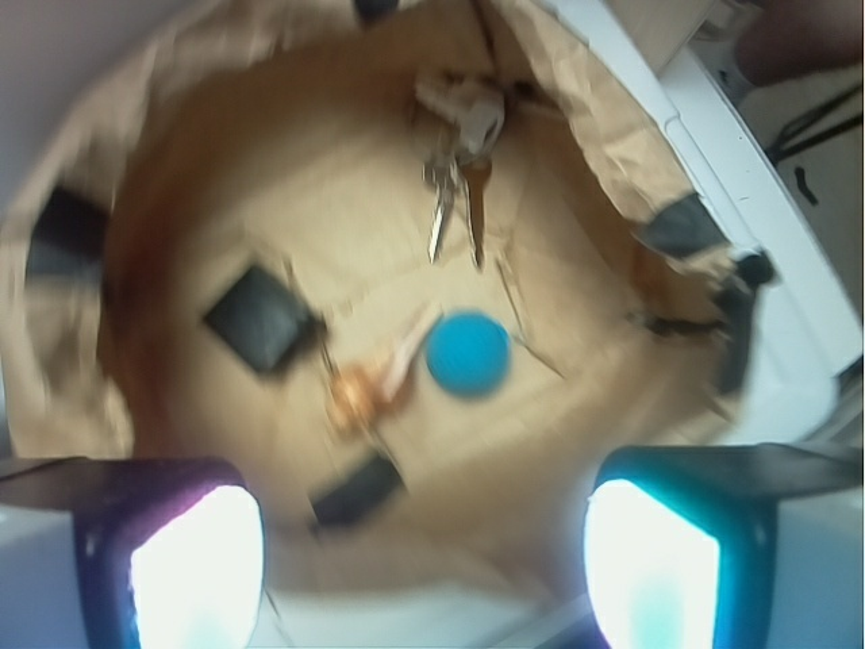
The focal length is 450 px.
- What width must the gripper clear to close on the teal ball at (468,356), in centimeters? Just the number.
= 4.0
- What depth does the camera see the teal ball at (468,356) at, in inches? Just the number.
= 8.3
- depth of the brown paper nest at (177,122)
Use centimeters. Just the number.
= 18.5
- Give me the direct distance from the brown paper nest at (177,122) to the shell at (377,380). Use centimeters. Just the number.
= 14.8
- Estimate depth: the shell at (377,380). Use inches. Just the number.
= 8.9
